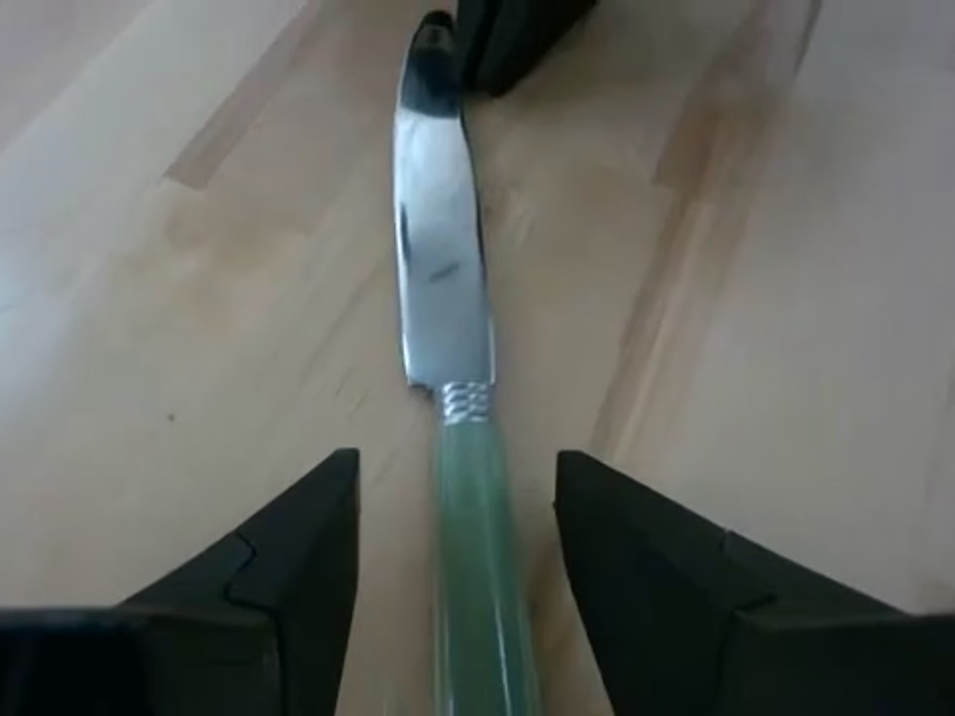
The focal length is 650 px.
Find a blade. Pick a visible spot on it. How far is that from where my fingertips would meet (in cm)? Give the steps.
Where the fingertips would meet: at (461, 477), depth ~ 11.0 cm
Blade: at (446, 325), depth ~ 13.2 cm
Forward = object depth - fingertip depth = 13.2 - 11.0 = 2.2 cm
Right of the fingertips ~ -0.1 cm
Down from the fingertips ~ -2.7 cm
Distance = sqrt(forward**2 + right**2 + down**2) = sqrt(2.2**2 + (-0.1)**2 + (-2.7)**2) = 3.5 cm
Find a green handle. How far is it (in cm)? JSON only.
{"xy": [486, 673], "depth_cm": 10.4}
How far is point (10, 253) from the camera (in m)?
0.15
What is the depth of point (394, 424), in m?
0.13
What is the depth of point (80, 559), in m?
0.12
